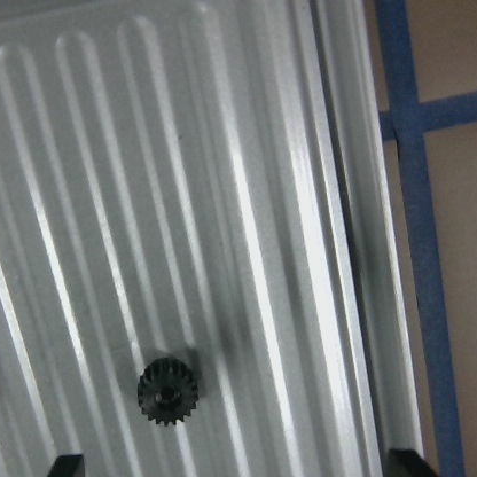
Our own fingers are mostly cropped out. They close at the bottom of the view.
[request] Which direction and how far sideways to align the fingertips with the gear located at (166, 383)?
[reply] left by 2.1cm
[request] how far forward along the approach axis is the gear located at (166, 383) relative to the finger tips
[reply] 3.0cm
